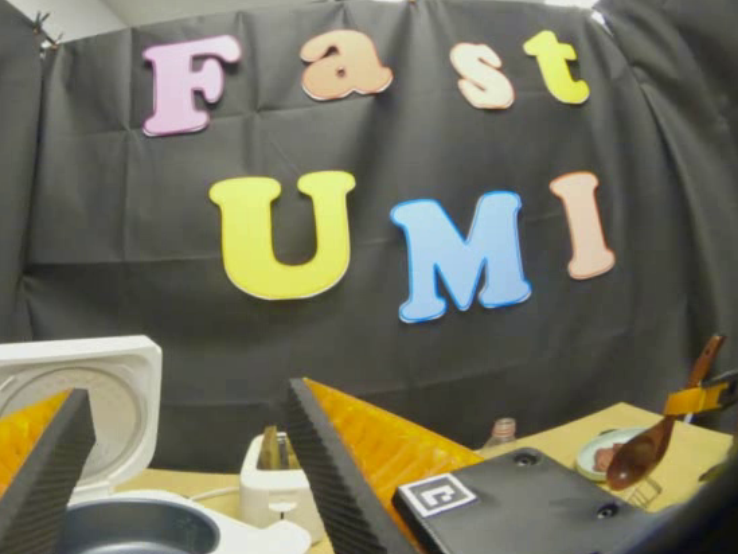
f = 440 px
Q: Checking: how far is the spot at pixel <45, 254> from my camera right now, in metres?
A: Roughly 0.918 metres
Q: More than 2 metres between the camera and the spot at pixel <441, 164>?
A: No
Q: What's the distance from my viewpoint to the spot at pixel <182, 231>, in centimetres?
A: Roughly 98.5 centimetres
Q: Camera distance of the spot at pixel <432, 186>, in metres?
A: Roughly 1.083 metres
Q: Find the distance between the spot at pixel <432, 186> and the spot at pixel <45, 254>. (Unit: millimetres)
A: Roughly 1069 millimetres
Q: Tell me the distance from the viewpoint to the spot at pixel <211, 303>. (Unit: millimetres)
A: Roughly 975 millimetres
